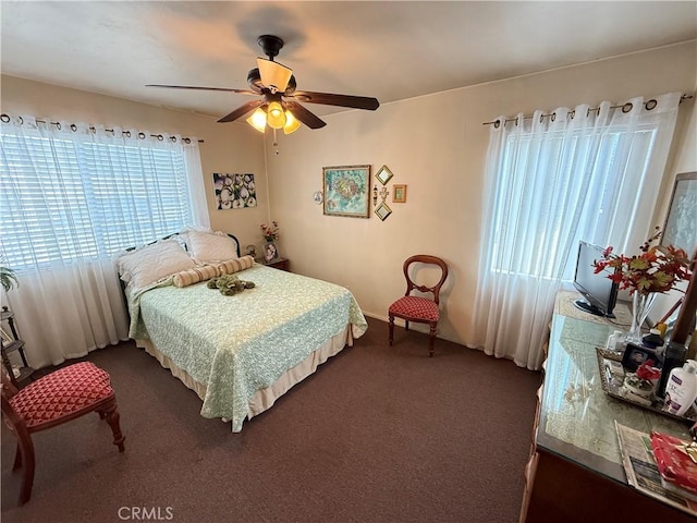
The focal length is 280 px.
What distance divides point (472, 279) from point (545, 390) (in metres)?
1.63

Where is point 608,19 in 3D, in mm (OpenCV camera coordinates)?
(1353, -1262, 1462)

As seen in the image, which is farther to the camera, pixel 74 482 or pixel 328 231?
pixel 328 231

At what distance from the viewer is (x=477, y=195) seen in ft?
8.51

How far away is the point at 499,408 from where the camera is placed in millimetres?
2148

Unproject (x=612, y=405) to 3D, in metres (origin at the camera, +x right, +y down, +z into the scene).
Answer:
(1.06, 0.58, 1.13)

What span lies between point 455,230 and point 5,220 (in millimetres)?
3830

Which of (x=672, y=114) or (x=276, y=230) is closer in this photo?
(x=672, y=114)

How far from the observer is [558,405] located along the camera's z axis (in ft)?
3.72

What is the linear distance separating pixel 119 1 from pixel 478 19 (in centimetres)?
177

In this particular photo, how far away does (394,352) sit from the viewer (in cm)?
287

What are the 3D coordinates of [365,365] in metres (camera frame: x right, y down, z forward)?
(0.16, 0.99, 2.66)

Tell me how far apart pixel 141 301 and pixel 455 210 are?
10.0 ft

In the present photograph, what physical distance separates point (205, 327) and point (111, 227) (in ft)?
5.77

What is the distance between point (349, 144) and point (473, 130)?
137cm

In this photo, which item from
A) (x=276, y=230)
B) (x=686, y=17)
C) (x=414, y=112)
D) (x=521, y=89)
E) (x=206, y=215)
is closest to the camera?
(x=686, y=17)

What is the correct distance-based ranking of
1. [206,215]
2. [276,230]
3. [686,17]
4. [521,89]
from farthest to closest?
[276,230]
[206,215]
[521,89]
[686,17]

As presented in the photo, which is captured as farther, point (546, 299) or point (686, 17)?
point (546, 299)

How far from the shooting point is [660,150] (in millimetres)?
1807

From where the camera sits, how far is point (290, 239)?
13.9 ft

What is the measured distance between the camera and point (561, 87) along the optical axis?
6.89ft

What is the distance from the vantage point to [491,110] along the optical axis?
2396 mm

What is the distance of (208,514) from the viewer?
1.45 meters
